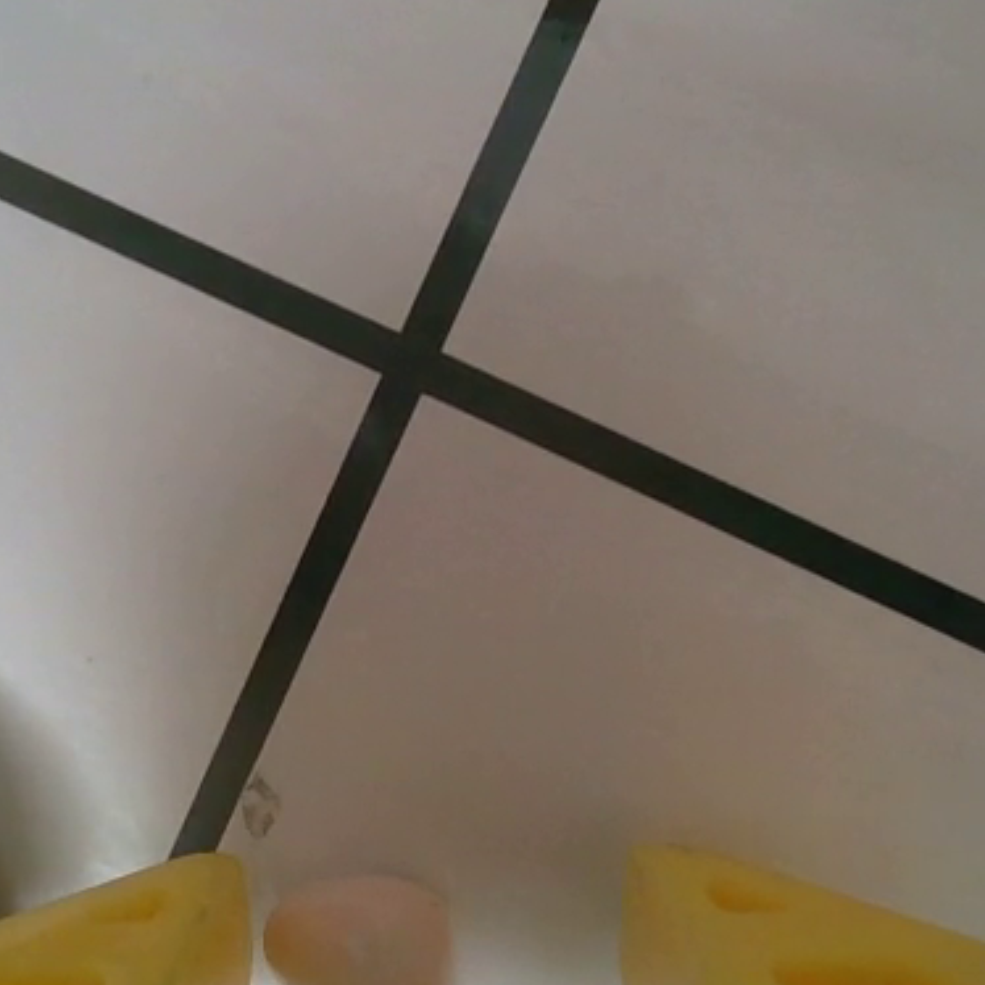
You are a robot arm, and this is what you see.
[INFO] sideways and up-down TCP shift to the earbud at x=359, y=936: left: 0.007 m / down: 0.005 m
